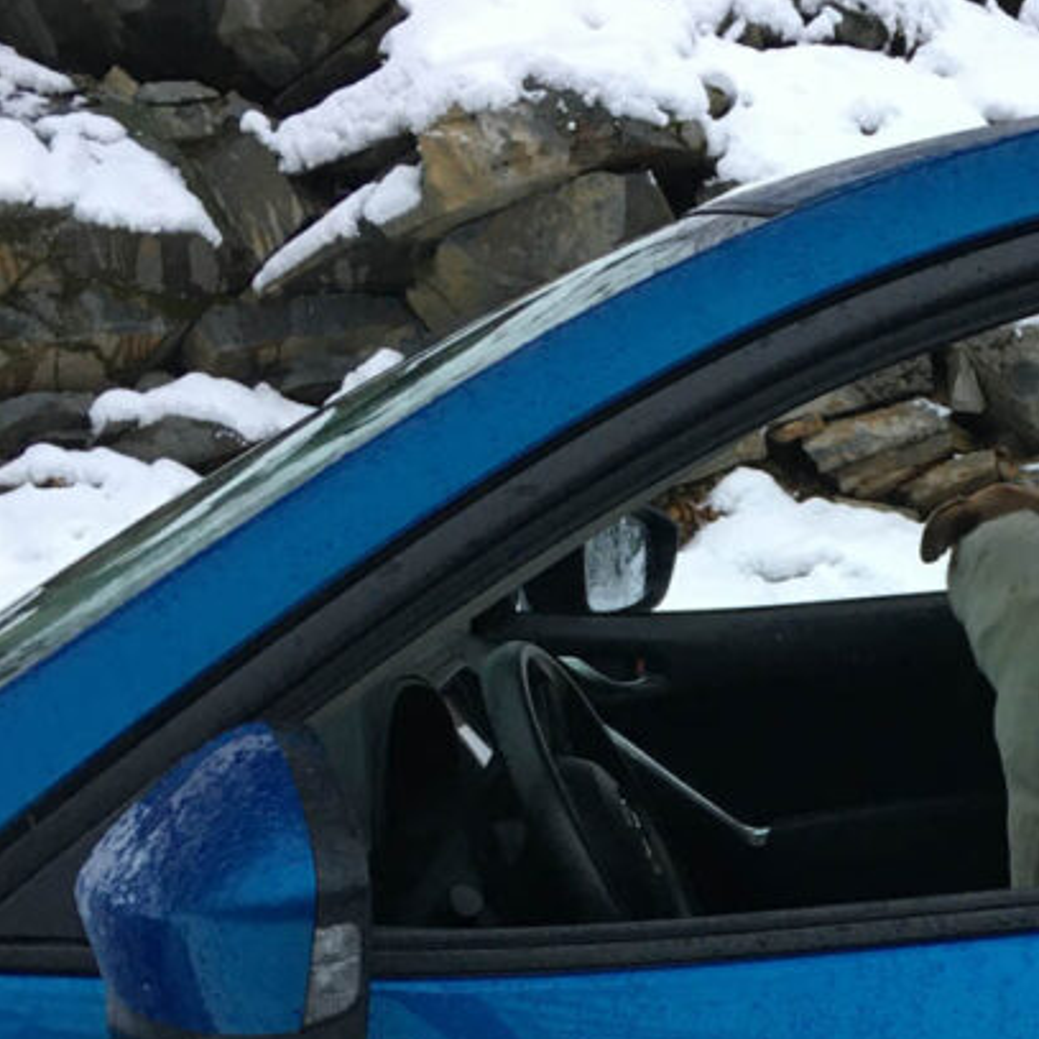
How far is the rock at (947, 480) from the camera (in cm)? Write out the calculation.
Endpoints: (898, 508), (1001, 454)
Real span: about 32.5 cm
Span in pixels = sqrt((1001 - 898)^2 + (508 - 454)^2) = 116 px
Focal length: about 2470 px
Depth = focal length * real span / span in pixels = 2470 * 32.5 / 116 = 692.0 cm
